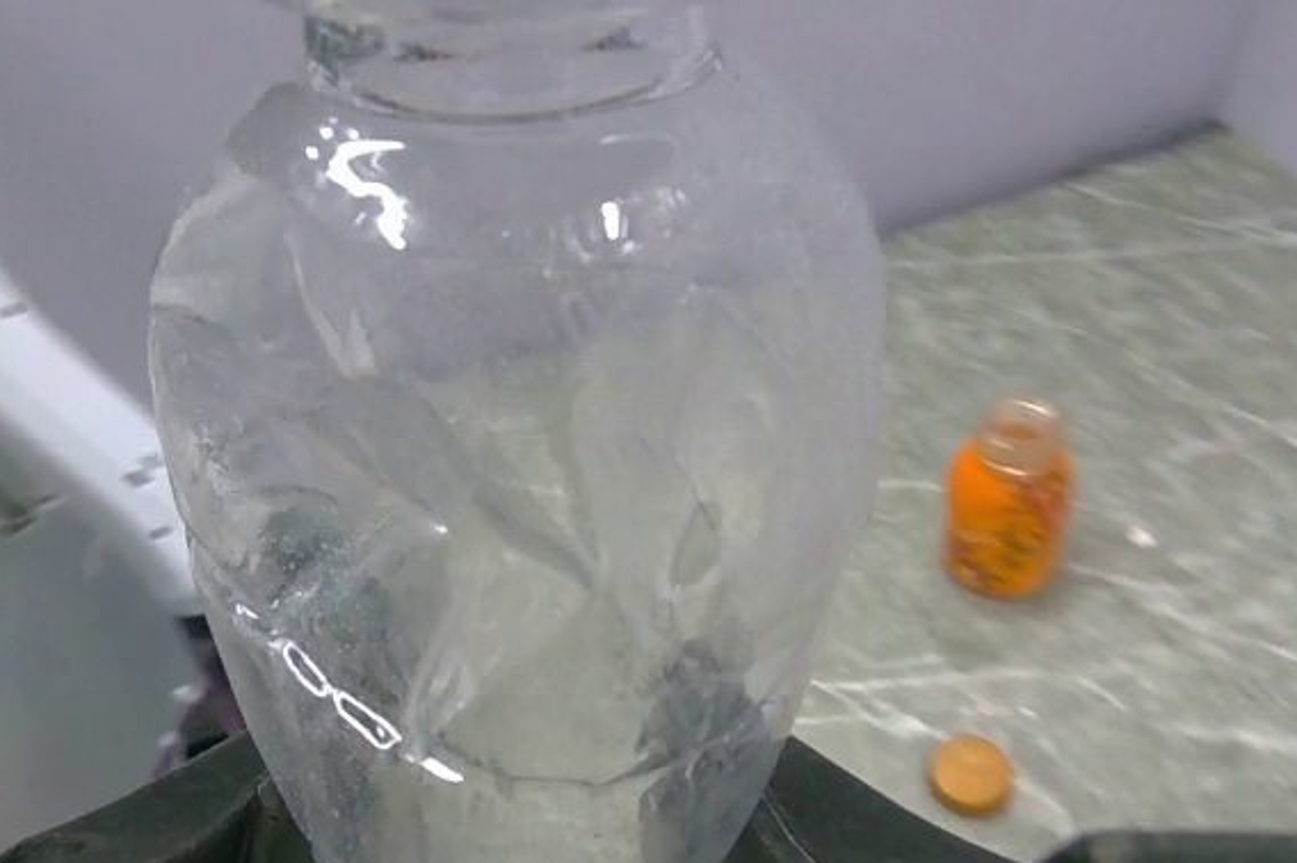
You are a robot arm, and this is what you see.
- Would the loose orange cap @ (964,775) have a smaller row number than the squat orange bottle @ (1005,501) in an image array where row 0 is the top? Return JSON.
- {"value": "no"}
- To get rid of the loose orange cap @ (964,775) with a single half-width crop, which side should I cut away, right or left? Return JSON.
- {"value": "right"}
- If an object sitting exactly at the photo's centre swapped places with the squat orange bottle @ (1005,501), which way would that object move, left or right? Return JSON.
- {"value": "right"}
